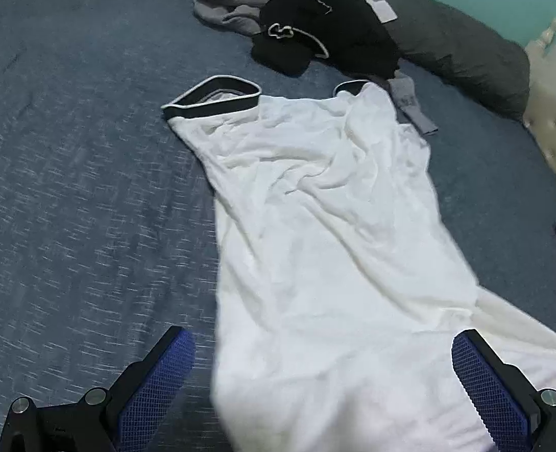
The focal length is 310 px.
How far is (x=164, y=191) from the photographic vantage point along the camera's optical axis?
29.5cm

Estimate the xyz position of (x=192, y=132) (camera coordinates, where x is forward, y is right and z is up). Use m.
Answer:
(0.329, -0.096, 0.103)

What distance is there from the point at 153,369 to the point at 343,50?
671 mm

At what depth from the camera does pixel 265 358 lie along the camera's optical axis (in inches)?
9.37

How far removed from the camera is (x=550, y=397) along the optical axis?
0.169ft

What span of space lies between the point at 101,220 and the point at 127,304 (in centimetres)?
8.1

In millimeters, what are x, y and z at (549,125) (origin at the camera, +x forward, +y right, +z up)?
(850, 1040, 418)

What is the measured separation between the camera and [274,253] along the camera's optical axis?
29.0cm

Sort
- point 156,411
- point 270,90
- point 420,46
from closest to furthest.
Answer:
point 156,411 → point 270,90 → point 420,46

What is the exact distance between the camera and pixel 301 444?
0.199m

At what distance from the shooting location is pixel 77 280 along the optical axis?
21.7 centimetres

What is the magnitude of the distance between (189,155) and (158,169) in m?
0.040

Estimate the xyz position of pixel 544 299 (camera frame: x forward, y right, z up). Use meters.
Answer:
(0.425, 0.493, -0.136)

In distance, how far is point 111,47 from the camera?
1.295 ft

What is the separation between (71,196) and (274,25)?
1.509 feet

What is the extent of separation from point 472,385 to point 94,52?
56.2 cm

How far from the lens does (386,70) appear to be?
592 millimetres

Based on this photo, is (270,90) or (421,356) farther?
(270,90)

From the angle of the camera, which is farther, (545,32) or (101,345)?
(545,32)

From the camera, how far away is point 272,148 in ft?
1.163

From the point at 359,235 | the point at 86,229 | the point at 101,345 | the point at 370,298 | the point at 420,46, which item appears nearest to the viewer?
the point at 101,345

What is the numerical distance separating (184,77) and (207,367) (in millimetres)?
379

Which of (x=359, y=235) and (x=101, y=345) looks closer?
(x=101, y=345)
